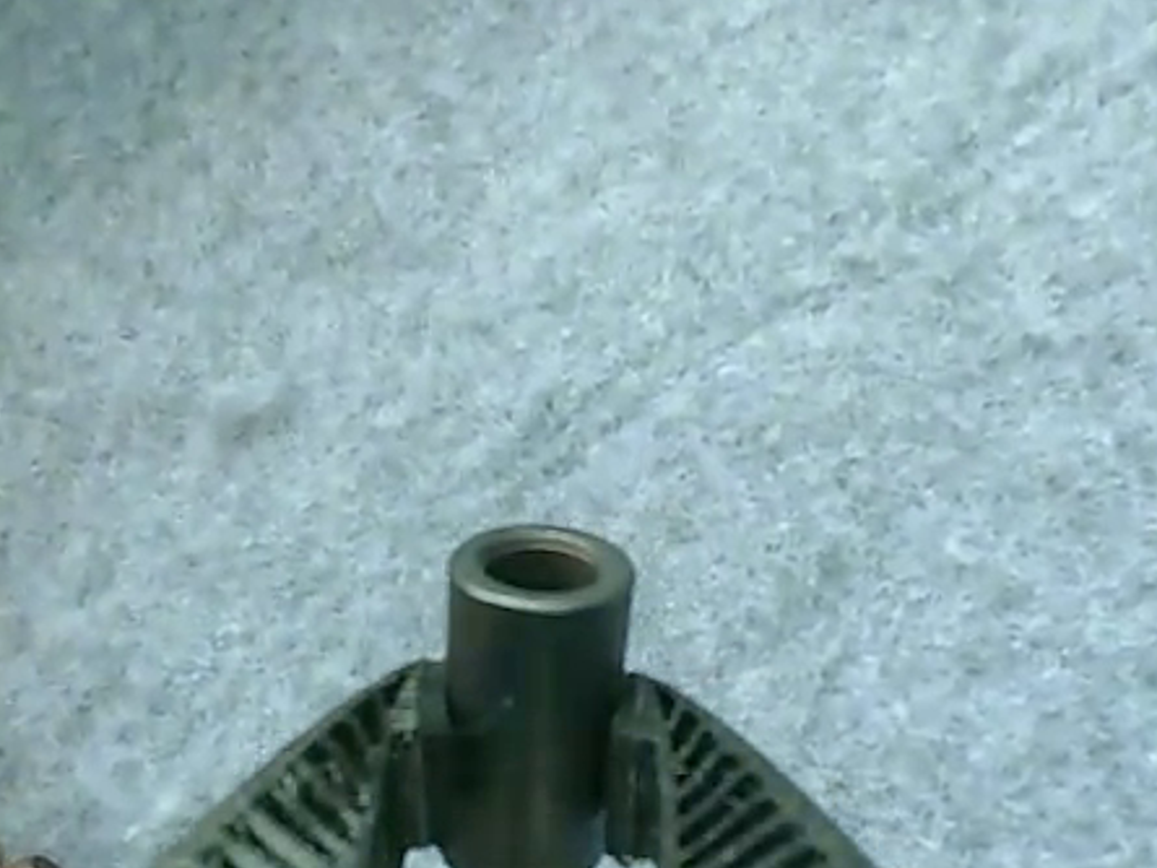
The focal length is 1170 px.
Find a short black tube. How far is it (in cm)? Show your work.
Position in the image: (505, 845)
Edges: (448, 705), (612, 714)
Size in the image = √((612 − 448)² + (714 − 705)²) = 164 px
Physical size ≈ 1.6 cm
Depth = focal length × physical size / size in the image = 1170 × 1.6 / 164 = 11.4 cm
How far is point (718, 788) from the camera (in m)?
0.103
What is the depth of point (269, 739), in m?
0.190
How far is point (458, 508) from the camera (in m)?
0.192
